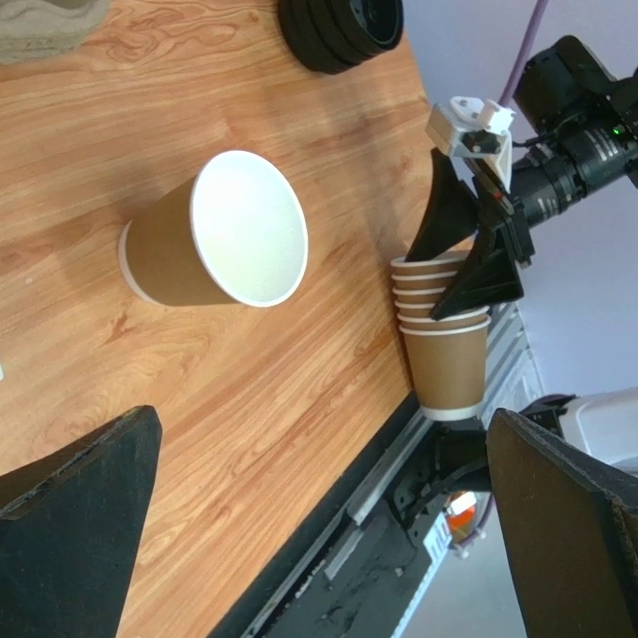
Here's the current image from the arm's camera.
Are my finger tips less than 40 cm off from the tan paper cup at column 189, row 251?
Answer:
yes
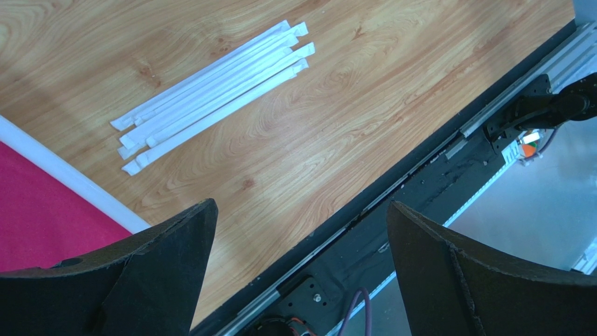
Are my finger tips less than 49 cm off from the red cloth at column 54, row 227?
Answer:
yes
